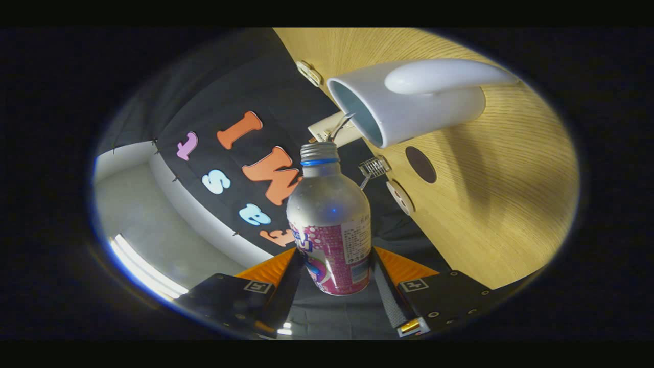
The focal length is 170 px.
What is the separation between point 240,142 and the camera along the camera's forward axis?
30.88 inches

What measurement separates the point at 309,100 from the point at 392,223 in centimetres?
115.3

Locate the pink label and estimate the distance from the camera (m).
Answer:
(329, 225), 0.103 m

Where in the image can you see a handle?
(436, 76)

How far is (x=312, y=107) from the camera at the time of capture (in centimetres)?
72.5

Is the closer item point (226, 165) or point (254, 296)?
point (254, 296)

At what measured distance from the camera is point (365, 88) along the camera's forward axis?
8.2 cm

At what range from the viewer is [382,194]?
1.132m

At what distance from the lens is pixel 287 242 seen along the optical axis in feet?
4.360

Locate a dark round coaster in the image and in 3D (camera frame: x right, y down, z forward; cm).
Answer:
(421, 164), at (19.5, -6.4, 32.1)

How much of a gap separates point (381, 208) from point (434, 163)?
1.007m

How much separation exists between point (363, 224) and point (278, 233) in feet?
4.181

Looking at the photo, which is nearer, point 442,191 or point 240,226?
point 442,191

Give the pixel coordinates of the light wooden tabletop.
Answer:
[500,204]

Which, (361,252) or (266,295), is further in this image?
(361,252)

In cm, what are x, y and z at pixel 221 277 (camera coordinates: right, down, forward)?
(-6.5, 5.9, 7.0)

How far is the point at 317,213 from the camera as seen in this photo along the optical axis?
103mm

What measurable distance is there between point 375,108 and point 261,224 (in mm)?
1270

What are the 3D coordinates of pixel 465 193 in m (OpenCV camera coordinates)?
(0.222, 0.005, 0.210)

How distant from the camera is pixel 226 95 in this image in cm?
61.2

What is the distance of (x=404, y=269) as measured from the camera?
9.5cm
